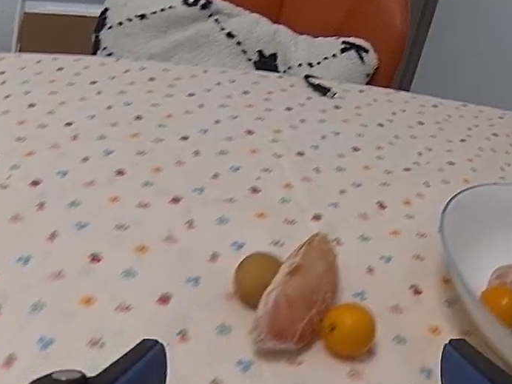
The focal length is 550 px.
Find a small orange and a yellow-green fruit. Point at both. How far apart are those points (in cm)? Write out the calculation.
Small orange: pixel (346, 329), depth ~ 24.0 cm
Yellow-green fruit: pixel (256, 272), depth ~ 25.7 cm
Offset in the image plane ~ 4.8 cm
Depth offset = 25.7 - 24.0 = 1.7 cm
Straight-line distance = sqrt(offset in the image plane**2 + depth offset**2) = sqrt(4.8**2 + 1.7**2) = 5.1 cm
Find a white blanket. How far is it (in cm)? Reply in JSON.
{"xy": [145, 21], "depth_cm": 80.9}
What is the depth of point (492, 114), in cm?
62.2
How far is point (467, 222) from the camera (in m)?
0.33
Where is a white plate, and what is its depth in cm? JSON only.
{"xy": [490, 226], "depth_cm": 34.2}
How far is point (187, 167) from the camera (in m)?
0.36
